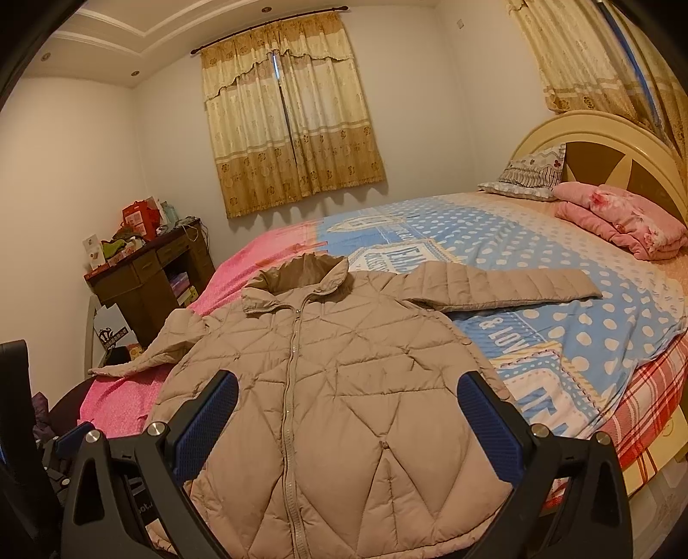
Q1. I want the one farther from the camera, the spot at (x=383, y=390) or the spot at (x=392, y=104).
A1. The spot at (x=392, y=104).

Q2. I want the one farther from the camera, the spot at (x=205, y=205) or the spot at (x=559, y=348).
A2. The spot at (x=205, y=205).

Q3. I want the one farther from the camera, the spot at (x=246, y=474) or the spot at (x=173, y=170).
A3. The spot at (x=173, y=170).

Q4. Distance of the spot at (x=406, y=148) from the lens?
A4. 2.04 m.

